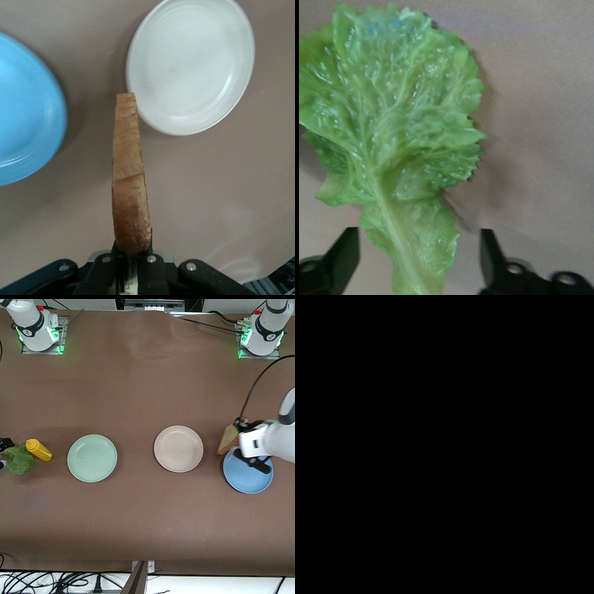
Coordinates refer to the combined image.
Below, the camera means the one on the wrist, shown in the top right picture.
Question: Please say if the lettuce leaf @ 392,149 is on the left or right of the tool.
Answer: left

